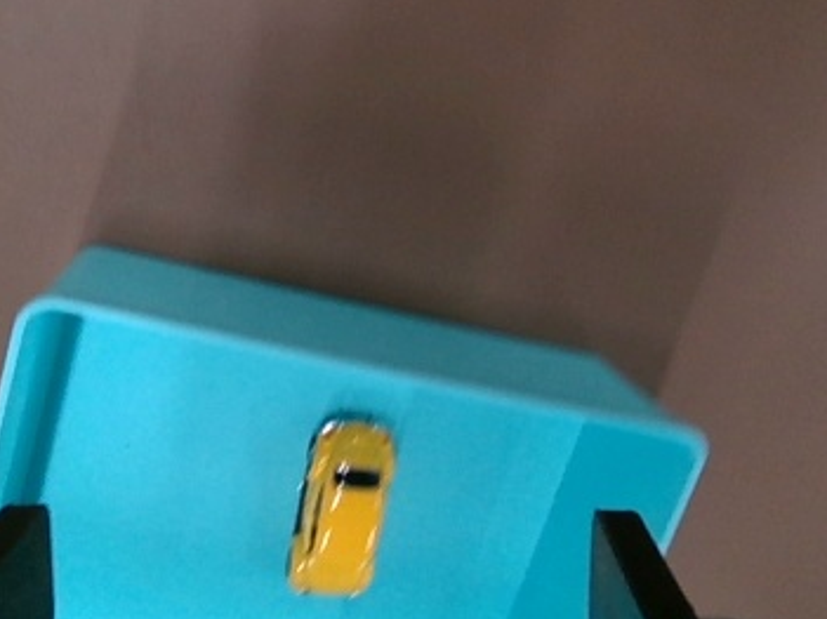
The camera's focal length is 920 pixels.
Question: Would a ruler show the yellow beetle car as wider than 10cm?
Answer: no

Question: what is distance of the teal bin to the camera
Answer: 43cm.

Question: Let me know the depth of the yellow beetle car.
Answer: The yellow beetle car sits about 47cm away.

